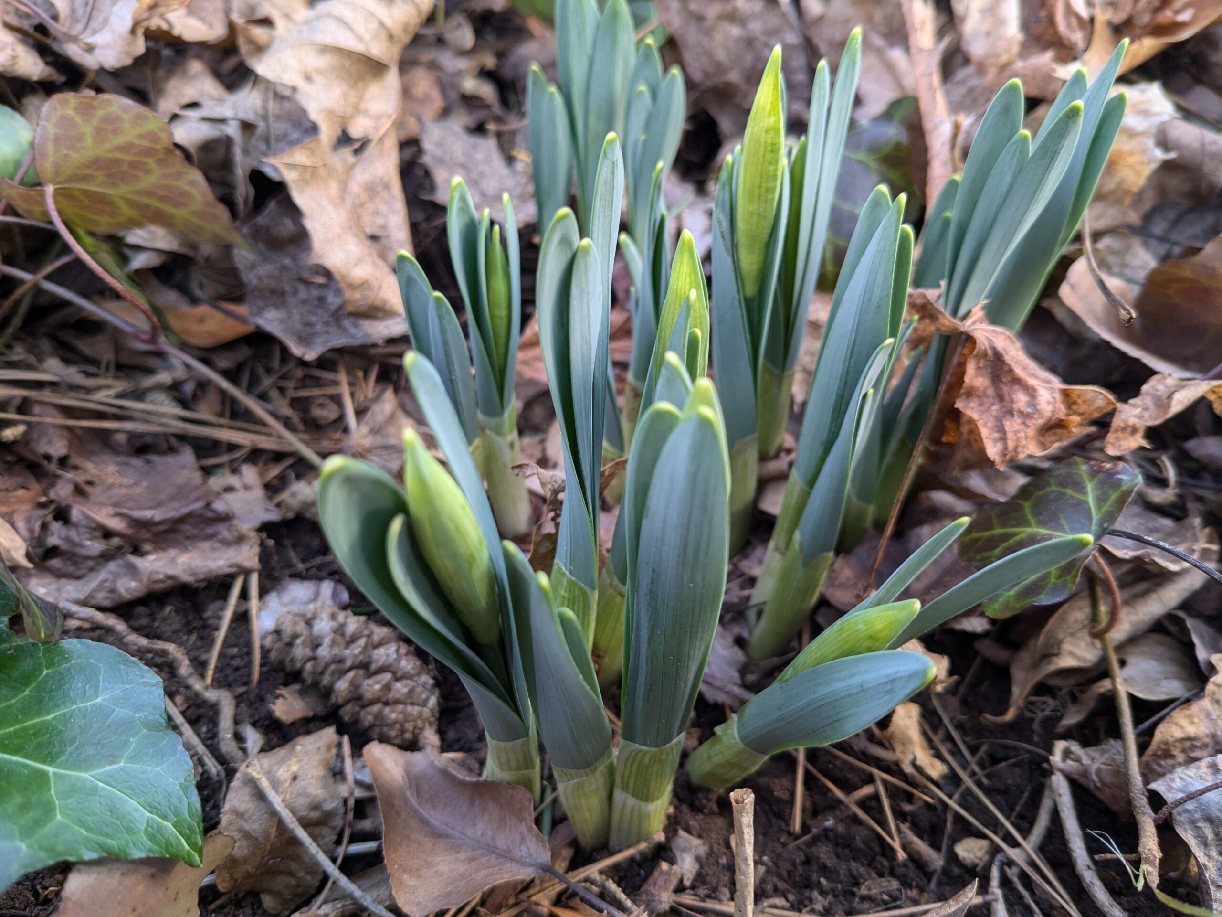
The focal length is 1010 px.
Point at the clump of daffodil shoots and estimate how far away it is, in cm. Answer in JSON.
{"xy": [771, 258], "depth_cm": 22.1}
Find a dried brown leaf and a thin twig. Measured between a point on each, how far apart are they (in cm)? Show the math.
Dried brown leaf: at (1076, 640), depth ≈ 24.7 cm
Thin twig: at (1129, 750), depth ≈ 22.7 cm
Offset in the image plane ≈ 2.1 cm
Depth offset = 24.7 - 22.7 = 2.0 cm
Total distance = √(offset in the image plane² + depth offset²) = √(2.1² + 2.0²) = 2.9 cm
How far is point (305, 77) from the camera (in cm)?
31.2
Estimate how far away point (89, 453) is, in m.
0.275
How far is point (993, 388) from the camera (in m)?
0.237
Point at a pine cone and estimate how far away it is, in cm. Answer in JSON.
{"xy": [351, 662], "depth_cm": 24.0}
